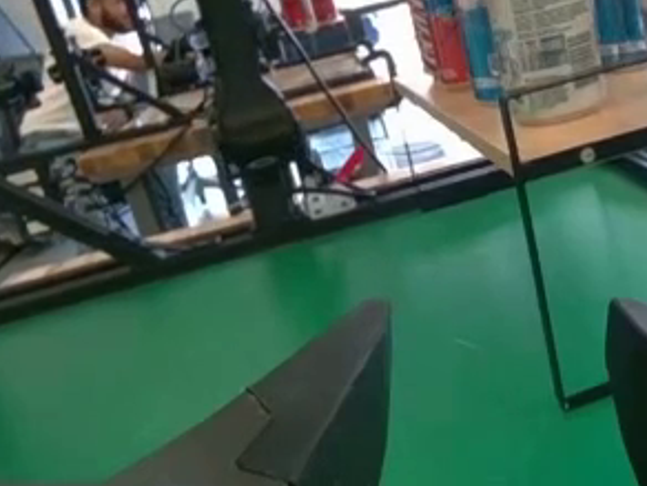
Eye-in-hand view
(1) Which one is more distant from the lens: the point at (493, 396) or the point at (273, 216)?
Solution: point at (273, 216)
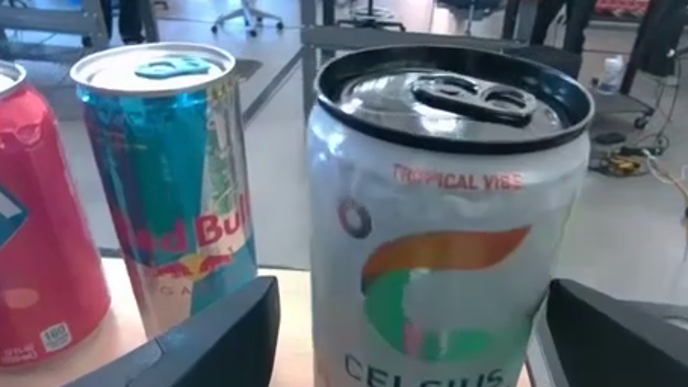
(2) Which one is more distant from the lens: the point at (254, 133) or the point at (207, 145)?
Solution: point at (254, 133)
